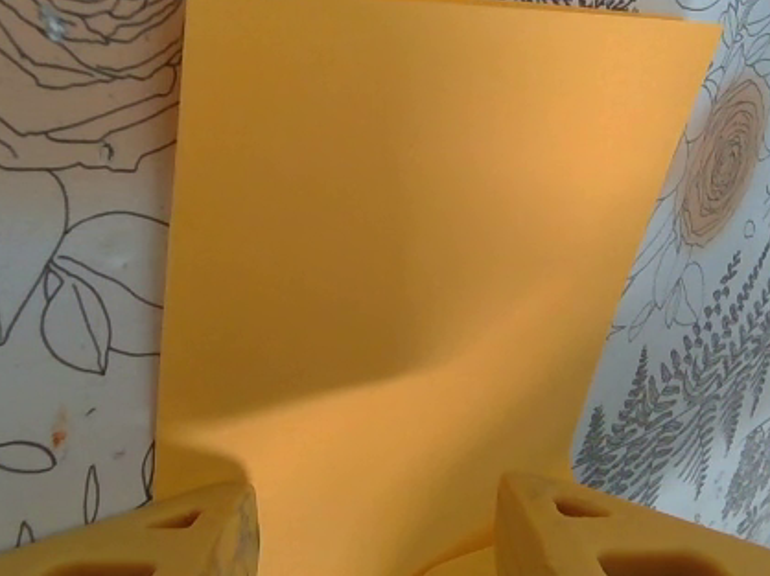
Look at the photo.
(1) Please find the distance between the paper at <404, 241> and the gripper's fingertips.
Solution: About 3.5 cm
